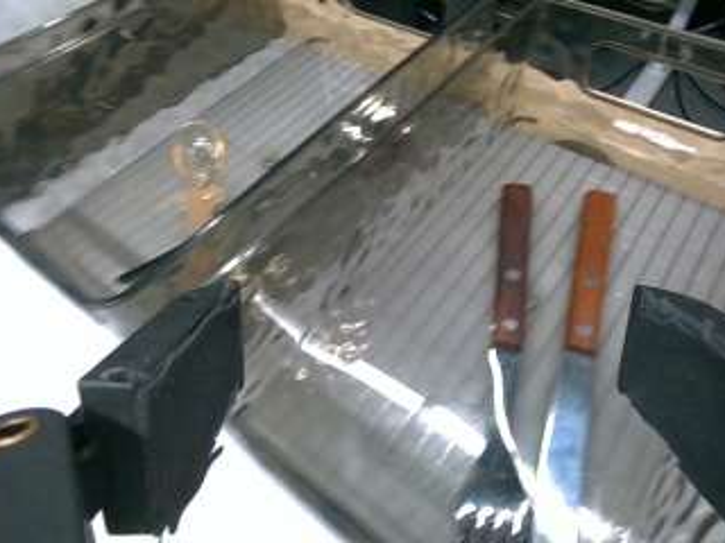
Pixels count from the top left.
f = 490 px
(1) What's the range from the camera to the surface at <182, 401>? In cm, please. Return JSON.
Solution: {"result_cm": 7.1}
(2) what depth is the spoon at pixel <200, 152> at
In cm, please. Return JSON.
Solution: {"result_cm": 31.1}
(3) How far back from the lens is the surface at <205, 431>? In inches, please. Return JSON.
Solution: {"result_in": 3.1}
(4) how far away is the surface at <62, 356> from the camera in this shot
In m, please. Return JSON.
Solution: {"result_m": 0.234}
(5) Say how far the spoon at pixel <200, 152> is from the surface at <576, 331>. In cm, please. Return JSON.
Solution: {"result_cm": 24.0}
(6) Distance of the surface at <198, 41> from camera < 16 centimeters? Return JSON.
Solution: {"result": false}
